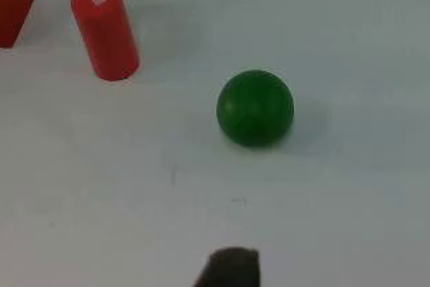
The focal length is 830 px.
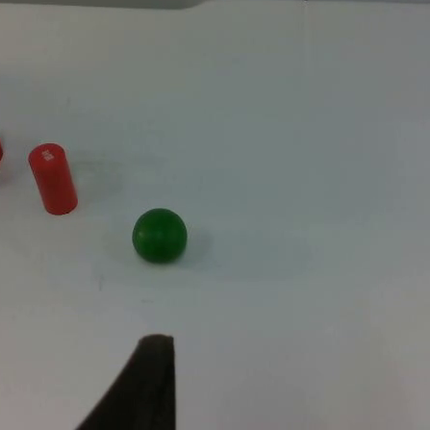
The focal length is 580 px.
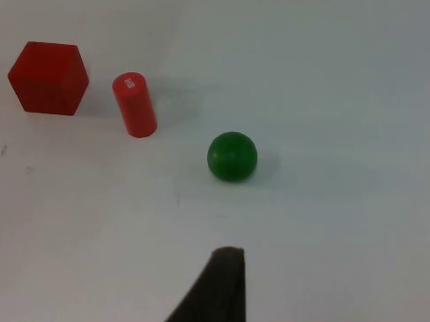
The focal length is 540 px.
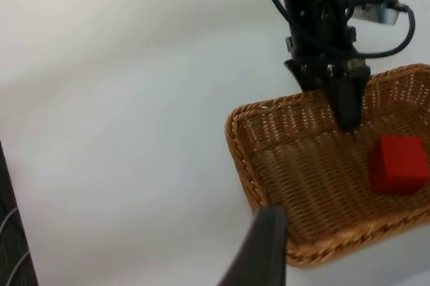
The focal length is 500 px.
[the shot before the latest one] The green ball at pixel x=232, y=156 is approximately 4 cm in width.
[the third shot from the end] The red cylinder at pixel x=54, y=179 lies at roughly 47 cm from the camera.
